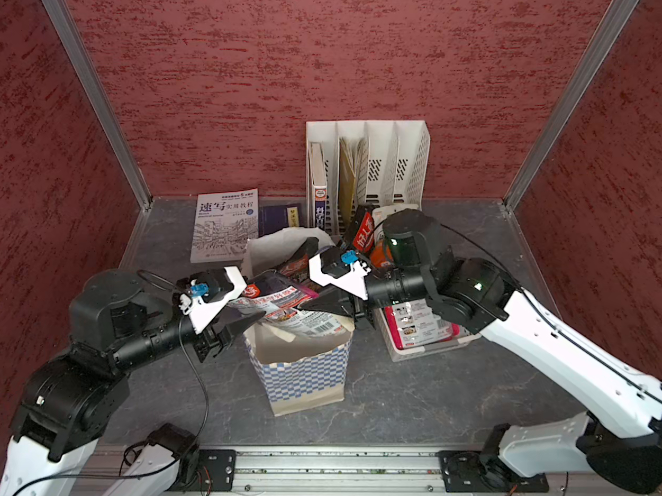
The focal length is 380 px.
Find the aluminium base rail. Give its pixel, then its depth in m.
(263, 474), 0.765 m
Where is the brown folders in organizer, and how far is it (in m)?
(352, 167), 0.986 m
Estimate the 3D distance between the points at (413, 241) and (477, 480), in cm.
57.5
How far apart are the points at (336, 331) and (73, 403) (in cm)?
38.6
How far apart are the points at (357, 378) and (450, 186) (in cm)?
69.1
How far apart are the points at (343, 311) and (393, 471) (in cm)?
44.1
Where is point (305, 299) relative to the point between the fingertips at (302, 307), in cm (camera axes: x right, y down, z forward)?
0.4, -1.6, -1.6
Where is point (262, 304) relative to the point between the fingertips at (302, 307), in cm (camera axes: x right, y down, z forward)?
-5.9, -0.9, -2.3
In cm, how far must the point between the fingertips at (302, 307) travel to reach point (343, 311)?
6.8
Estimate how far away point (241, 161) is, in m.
1.161
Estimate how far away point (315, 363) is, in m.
0.657
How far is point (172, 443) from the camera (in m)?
0.652
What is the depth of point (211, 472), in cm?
74.7
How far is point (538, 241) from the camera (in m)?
1.147
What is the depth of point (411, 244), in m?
0.476
